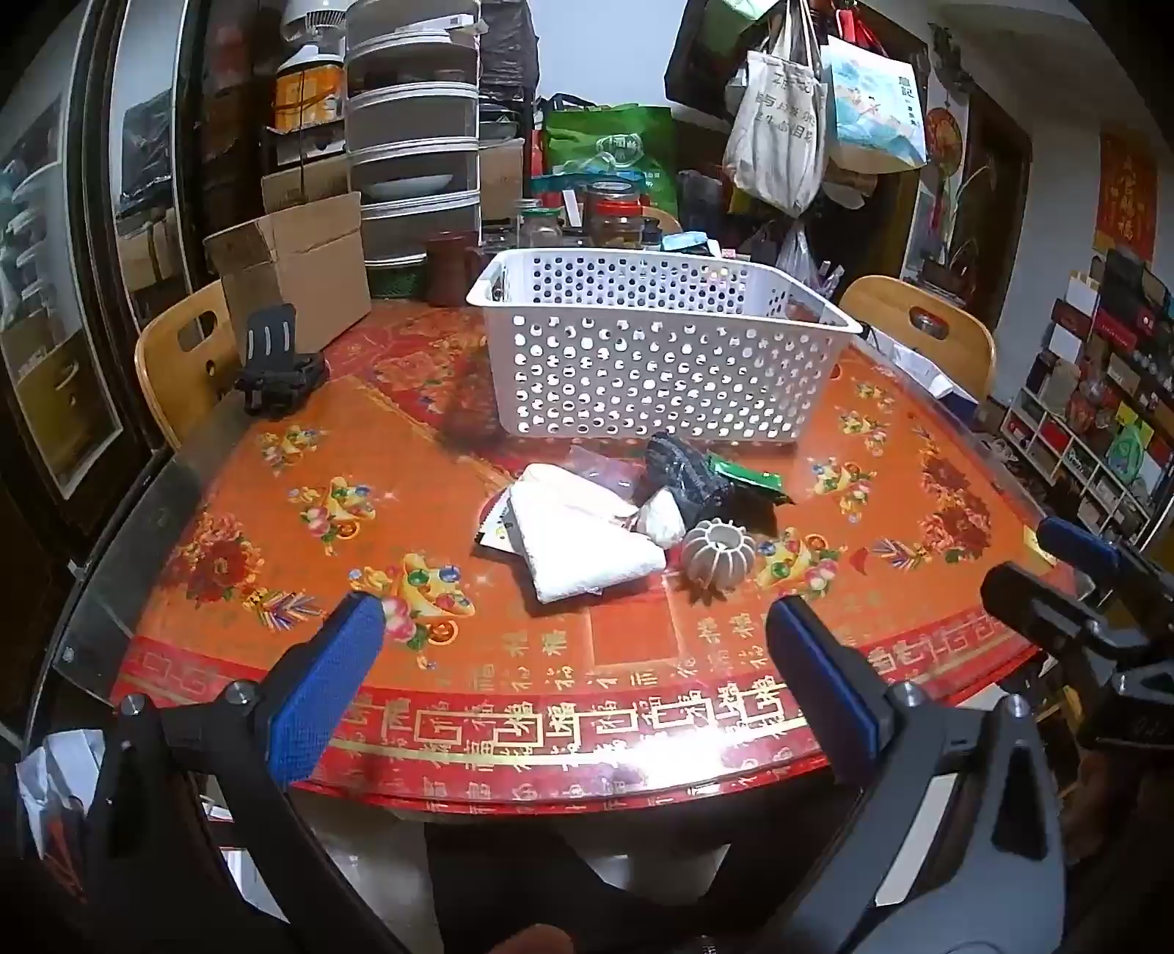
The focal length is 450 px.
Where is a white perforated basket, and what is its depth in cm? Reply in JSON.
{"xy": [646, 366], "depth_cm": 31.0}
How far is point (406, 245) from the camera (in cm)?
65.8
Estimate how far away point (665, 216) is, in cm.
111.2
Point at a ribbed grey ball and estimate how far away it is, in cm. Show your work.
Position in the image: (715, 550)
Endpoints: (707, 589), (727, 523)
Span in the image = sqrt((727 - 707)^2 + (589 - 523)^2) = 69 px
True span ≈ 4.0 cm
Depth = focal length * true span / span in the image = 450 * 4.0 / 69 = 26.1 cm
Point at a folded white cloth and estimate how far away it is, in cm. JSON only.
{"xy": [579, 536], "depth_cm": 25.4}
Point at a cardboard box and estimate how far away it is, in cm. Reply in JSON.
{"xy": [299, 270], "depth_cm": 44.4}
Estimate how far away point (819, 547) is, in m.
0.287
